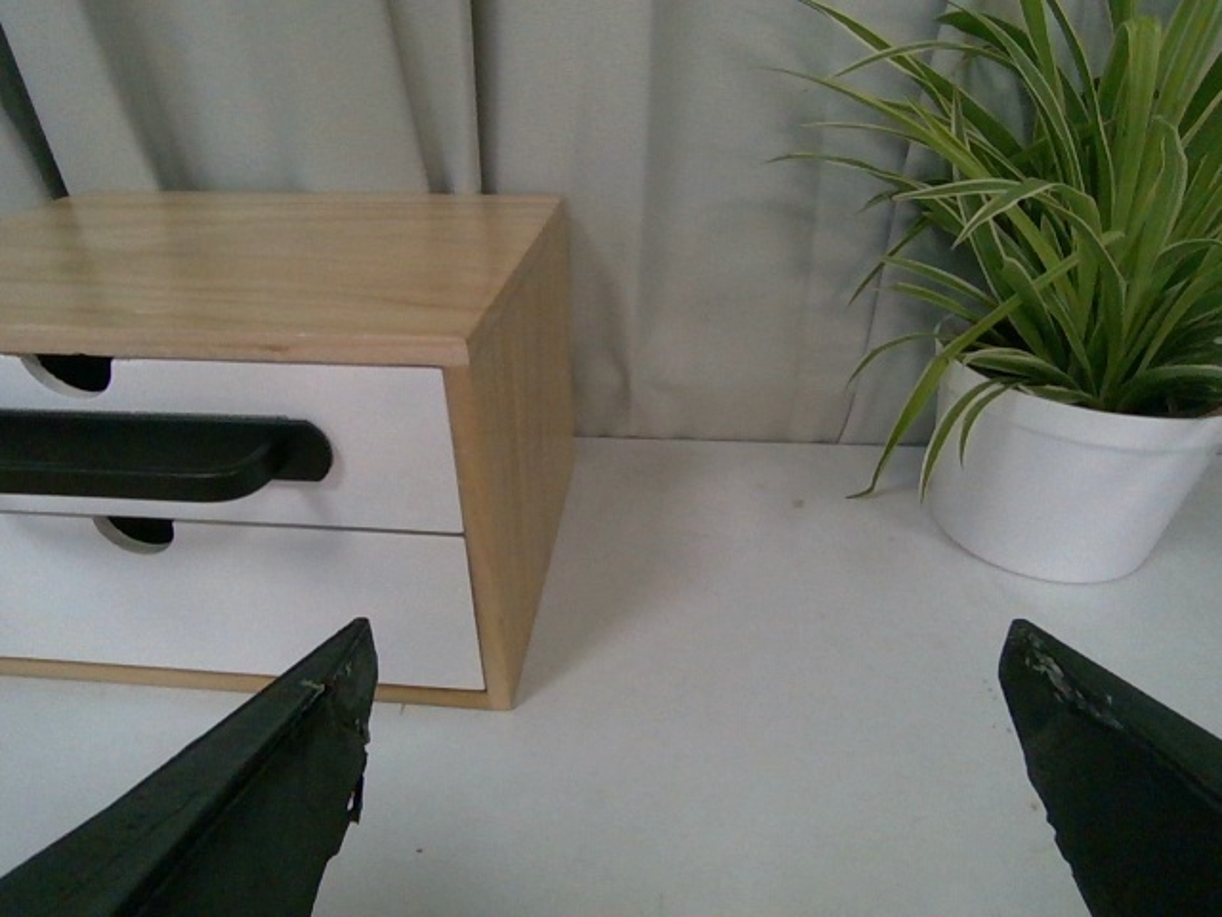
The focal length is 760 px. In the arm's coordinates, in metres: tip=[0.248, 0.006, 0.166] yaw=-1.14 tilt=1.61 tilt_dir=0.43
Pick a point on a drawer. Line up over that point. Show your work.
Drawer: at (384, 409)
Going straight down, the gripper lands: below the picture
Error right in the picture ≈ -0.100 m
Error up in the picture ≈ 0.200 m
Picture right, in the arm's axes = (cos(yaw), sin(yaw)) = (cos(-1.14), sin(-1.14)) = (0.418, -0.909)
Picture up, in the arm's axes = (-sin(yaw), cos(yaw)) = (0.909, 0.418)
Move = error right * picture right + error up * picture up = -0.100 * (0.418, -0.909) + 0.200 * (0.909, 0.418) = (0.140, 0.175) m
New position = tip + move = (0.248, 0.006) + (0.140, 0.175) = (0.388, 0.181) m
Distance to move = sqrt(0.140^2 + 0.175^2) = 0.224 m
Lined up before the move (within 0.02 m)? 0.224 >= 0.02, so no
